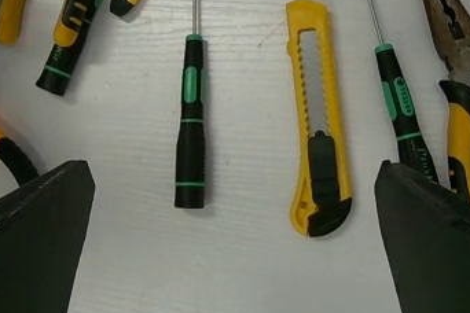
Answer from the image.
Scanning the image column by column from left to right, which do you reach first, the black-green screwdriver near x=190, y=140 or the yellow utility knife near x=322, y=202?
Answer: The black-green screwdriver.
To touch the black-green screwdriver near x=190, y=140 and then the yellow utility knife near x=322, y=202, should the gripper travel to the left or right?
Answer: Right.
